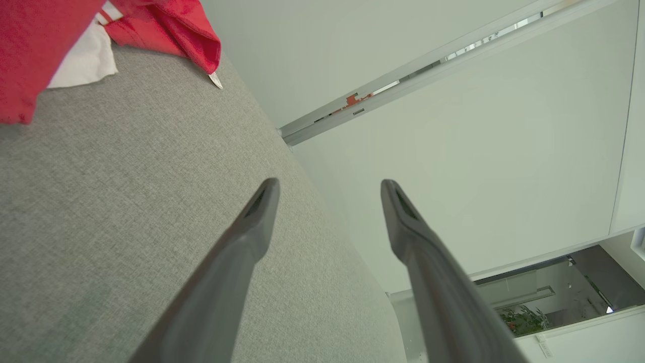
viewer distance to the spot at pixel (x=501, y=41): 0.627 m
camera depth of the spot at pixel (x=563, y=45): 0.614 m
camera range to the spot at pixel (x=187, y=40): 0.251 m
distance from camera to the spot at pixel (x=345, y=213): 0.954 m
